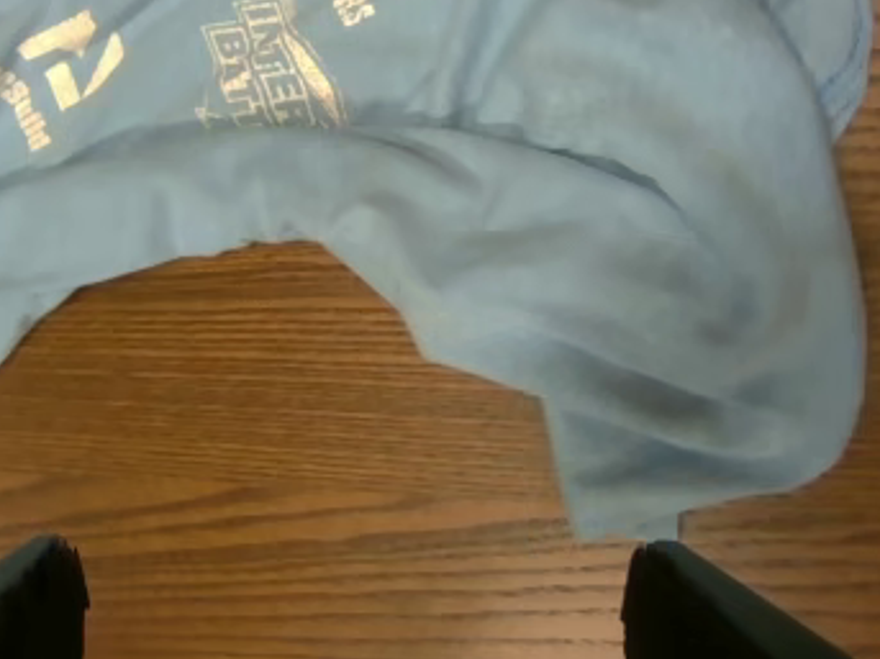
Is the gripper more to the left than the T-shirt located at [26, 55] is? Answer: No
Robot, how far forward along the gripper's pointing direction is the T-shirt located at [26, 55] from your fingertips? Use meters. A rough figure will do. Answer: Estimated 0.29 meters.
